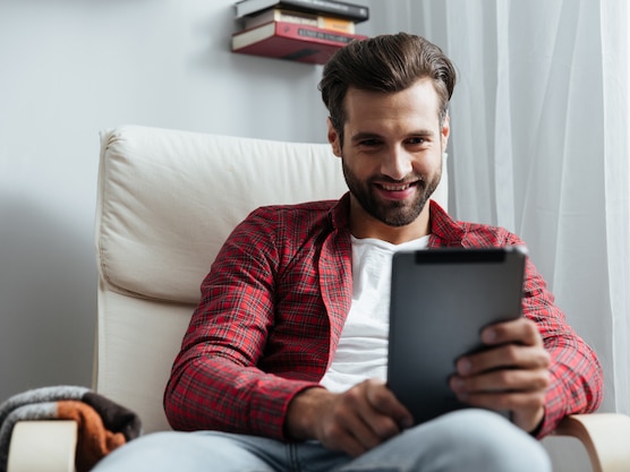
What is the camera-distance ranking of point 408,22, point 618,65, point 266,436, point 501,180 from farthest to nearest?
point 408,22
point 501,180
point 618,65
point 266,436

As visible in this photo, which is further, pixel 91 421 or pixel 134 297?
pixel 134 297

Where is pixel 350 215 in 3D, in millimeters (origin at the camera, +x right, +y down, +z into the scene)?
(67, -38, 1689)

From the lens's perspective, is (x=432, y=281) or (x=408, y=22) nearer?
(x=432, y=281)

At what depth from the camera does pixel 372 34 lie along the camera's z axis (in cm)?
246

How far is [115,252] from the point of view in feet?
5.63

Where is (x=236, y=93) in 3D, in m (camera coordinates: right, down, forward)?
(-0.19, -0.35, 2.20)

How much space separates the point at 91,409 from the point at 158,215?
0.68m

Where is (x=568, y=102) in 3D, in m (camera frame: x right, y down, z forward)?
(0.51, -0.27, 1.81)

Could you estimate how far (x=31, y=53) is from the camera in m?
1.90

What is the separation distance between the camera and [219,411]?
1264mm

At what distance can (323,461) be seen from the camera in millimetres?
1187

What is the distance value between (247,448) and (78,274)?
2.90ft

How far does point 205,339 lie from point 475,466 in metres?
0.63

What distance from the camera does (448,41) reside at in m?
2.18

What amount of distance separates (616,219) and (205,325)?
807 mm

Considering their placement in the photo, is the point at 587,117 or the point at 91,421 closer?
the point at 91,421

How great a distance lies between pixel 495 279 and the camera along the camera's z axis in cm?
99

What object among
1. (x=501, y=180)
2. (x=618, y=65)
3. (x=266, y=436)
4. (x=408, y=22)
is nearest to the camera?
(x=266, y=436)

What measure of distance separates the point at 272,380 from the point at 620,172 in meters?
0.83

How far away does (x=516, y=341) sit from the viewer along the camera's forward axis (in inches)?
40.0

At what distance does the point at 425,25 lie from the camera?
7.45ft

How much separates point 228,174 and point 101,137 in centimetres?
26
